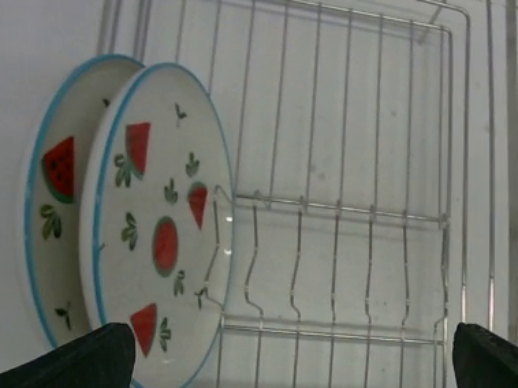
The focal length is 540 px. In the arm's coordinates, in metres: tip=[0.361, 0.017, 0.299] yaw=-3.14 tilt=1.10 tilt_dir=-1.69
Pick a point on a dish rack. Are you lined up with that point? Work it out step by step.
Dish rack: at (356, 79)
Spot straight below the gripper: (224, 366)
Offset right in the image ≈ 0.113 m
Offset up in the image ≈ 0.266 m
Image right, in the arm's axes = (cos(yaw), sin(yaw)) = (cos(-3.14), sin(-3.14)) = (-1.000, -0.002)
Image up, in the arm's axes = (-sin(yaw), cos(yaw)) = (0.002, -1.000)
Move = offset right × image right + offset up × image up = 0.113 × (-1.000, -0.002) + 0.266 × (0.002, -1.000) = (-0.112, -0.266) m
Goal = tip + move = (0.361, 0.017) + (-0.112, -0.266) = (0.249, -0.249) m
Distance to move = √((-0.112)² + (-0.266)²) = 0.289 m
Lined up (within 0.02 m)? 0.289 ≥ 0.02, so no
